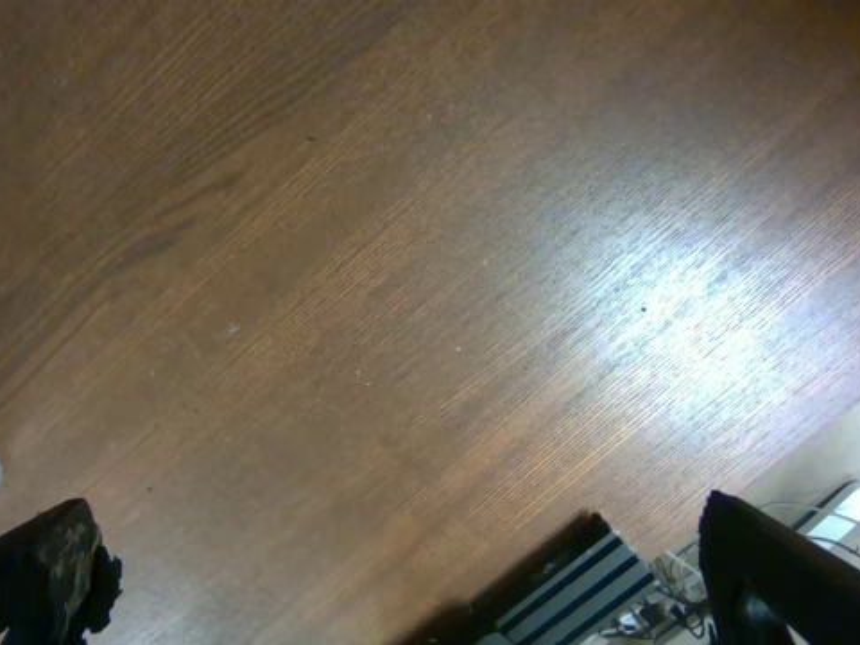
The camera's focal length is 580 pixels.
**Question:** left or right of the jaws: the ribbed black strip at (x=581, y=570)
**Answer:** right

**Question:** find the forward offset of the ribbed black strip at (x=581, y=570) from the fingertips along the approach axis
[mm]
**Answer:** 214 mm

